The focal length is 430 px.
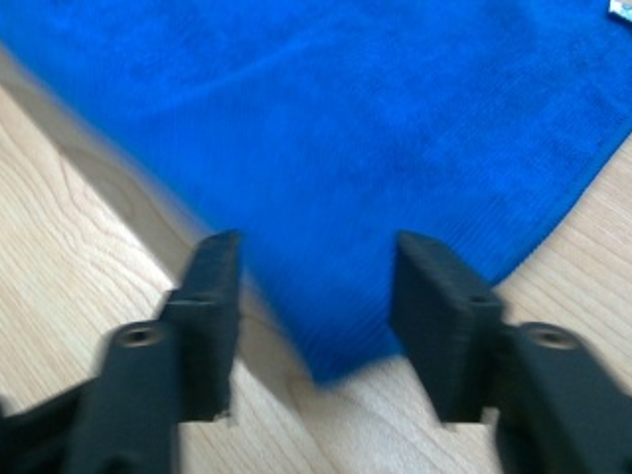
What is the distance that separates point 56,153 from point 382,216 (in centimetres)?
13.2

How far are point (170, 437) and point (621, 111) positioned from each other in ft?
0.806

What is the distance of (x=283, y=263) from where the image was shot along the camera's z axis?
14.6cm

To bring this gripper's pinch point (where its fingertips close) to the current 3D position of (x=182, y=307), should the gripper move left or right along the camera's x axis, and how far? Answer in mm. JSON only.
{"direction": "left", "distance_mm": 21}

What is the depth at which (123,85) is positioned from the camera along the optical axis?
6.93 inches

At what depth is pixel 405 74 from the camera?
0.662 ft

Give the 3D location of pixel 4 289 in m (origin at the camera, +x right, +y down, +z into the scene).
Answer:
(-0.105, 0.018, 0.136)

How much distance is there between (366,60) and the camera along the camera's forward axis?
0.201 meters

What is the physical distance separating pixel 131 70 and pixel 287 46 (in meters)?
0.071

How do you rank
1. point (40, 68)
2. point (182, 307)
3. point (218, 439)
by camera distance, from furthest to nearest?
1. point (40, 68)
2. point (218, 439)
3. point (182, 307)

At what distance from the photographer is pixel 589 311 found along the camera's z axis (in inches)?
6.50

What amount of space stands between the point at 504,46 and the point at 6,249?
23.8cm

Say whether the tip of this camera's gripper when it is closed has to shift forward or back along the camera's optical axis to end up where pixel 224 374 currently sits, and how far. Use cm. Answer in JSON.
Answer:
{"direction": "back", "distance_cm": 3.8}

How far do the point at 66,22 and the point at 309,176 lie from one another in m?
0.138

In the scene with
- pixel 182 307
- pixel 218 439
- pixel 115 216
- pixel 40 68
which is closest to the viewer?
pixel 182 307

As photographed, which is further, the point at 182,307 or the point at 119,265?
the point at 119,265

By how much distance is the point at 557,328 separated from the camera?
7.2 centimetres

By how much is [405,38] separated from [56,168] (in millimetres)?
169

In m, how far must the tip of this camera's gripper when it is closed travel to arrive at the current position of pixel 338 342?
0.030

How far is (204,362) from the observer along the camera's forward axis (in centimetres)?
7.1

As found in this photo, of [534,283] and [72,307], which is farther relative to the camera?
[534,283]

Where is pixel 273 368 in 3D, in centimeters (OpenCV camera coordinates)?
(-1.4, 4.2, 13.7)

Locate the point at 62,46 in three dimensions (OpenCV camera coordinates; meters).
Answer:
(-0.114, -0.086, 0.182)

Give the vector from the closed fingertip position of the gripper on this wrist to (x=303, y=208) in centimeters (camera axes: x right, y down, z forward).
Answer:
(-0.4, -1.9, 4.9)

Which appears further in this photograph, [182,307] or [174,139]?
[174,139]

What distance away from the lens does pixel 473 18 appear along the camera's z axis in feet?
0.749

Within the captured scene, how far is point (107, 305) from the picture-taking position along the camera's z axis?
139 millimetres
